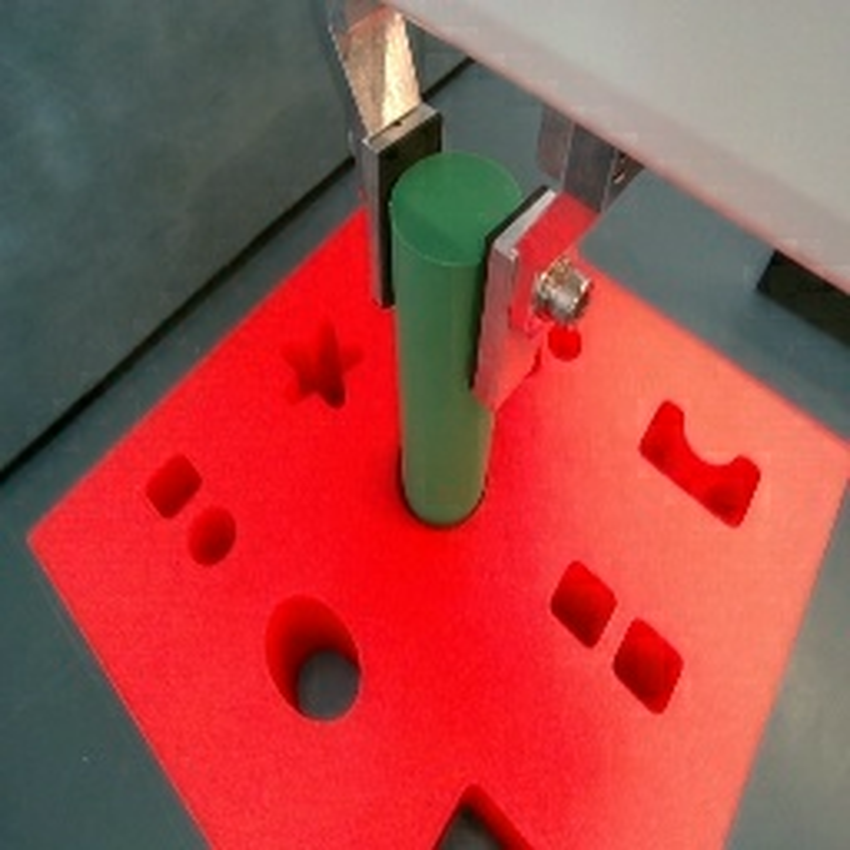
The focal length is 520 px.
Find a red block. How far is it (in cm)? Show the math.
Location: (254, 522)
Edge pixels: (107, 460), (778, 684)
Size in the image = sqrt((778 - 107)^2 + (684 - 460)^2) = 707 px
Physical size: about 24.9 cm
Depth = focal length * physical size / size in the image = 520 * 24.9 / 707 = 18.3 cm
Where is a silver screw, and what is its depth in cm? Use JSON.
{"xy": [562, 293], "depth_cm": 11.1}
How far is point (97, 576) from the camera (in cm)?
18.7
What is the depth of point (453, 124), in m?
0.38
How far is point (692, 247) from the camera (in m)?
0.32
